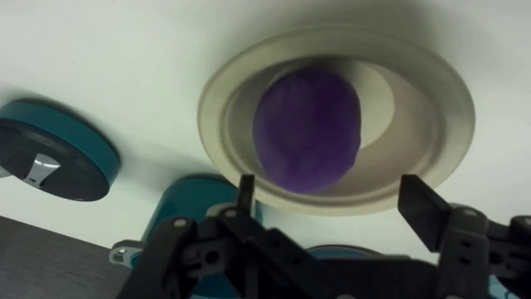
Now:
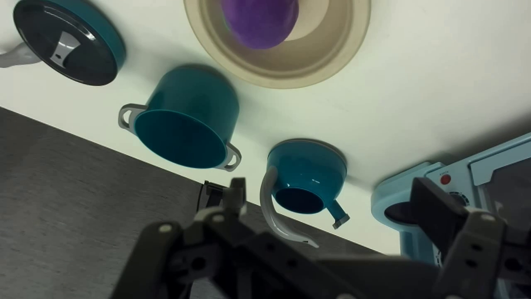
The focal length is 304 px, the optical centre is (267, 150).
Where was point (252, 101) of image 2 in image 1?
[277, 209]
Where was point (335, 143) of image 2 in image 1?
[381, 249]
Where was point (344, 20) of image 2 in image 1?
[421, 145]
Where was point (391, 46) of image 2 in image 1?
[470, 159]
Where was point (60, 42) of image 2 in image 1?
[36, 161]
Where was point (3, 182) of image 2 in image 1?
out of view
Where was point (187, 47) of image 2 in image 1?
[197, 158]
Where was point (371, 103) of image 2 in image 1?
hidden
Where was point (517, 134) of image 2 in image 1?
out of view
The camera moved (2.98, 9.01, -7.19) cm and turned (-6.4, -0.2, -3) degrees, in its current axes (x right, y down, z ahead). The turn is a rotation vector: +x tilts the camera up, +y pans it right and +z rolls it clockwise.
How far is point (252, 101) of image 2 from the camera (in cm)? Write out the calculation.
Same point in image 1: (277, 209)
Lens distortion: small
Without the rotation = (277, 209) rotated by (6.4, 0.2, 3) degrees = (276, 175)
Shift in y = 175 - 101 = 74 px
Pixels from centre = 175 - 150 = 25 px
Depth = (focal length · move down - pixels from centre · move ahead) / shift = (304 · 9.01 - 25 · (-7.19)) / 74 = (2739.04 - (-179.75)) / 74 = 2918.79 / 74 = 39.4 cm
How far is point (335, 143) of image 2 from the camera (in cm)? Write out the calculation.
Same point in image 1: (381, 249)
Lens distortion: small
Without the rotation = (381, 249) rotated by (6.4, 0.2, 3) degrees = (374, 218)
Shift in y = 218 - 143 = 75 px
Pixels from centre = 218 - 150 = 68 px
Depth = (focal length · move down - pixels from centre · move ahead) / shift = (304 · 9.01 - 68 · (-7.19)) / 75 = (2739.04 - (-488.92)) / 75 = 3227.96 / 75 = 43.0 cm
